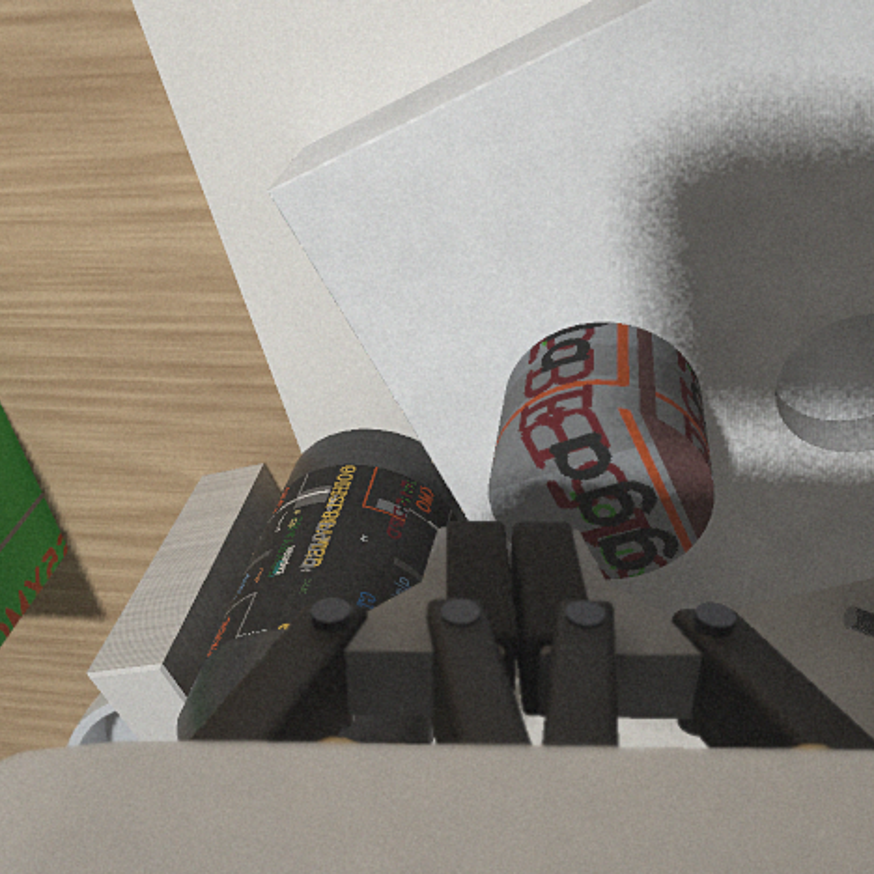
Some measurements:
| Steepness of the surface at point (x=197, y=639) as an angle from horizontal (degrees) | 90 deg |
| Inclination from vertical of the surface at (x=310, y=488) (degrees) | 0 deg |
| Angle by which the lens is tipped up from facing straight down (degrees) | 37 deg |
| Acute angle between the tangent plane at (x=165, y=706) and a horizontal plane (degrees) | 0 deg |
